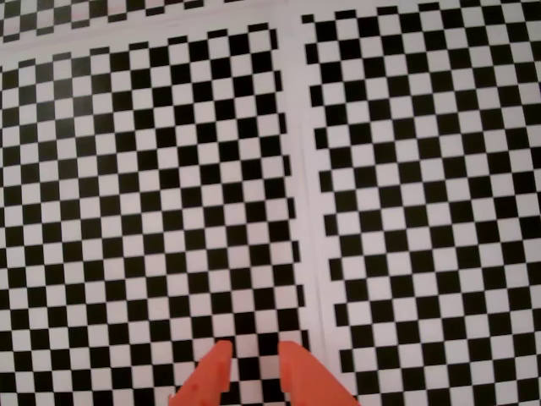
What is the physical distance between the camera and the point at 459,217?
87 millimetres

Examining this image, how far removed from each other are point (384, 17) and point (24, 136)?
11.6 cm

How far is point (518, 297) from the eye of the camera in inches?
3.43

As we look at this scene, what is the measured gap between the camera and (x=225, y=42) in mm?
90

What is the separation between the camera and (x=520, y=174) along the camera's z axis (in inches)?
3.43

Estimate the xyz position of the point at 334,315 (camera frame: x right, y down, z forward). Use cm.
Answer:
(2.0, 3.2, 8.8)

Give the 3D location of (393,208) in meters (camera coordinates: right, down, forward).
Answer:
(0.037, 0.000, 0.088)

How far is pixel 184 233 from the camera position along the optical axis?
0.089m

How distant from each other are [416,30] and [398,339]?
0.304ft

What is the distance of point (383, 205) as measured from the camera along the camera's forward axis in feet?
0.288

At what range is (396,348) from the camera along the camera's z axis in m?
0.088

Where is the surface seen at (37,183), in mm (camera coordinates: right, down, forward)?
(-71, -7, 90)

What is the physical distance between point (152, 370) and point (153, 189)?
5.5 cm

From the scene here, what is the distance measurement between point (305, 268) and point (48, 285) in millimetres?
78

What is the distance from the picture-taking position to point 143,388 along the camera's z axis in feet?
0.290

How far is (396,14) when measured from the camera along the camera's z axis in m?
0.088

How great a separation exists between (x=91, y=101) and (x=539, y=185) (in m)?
0.138

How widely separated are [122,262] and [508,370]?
121 mm
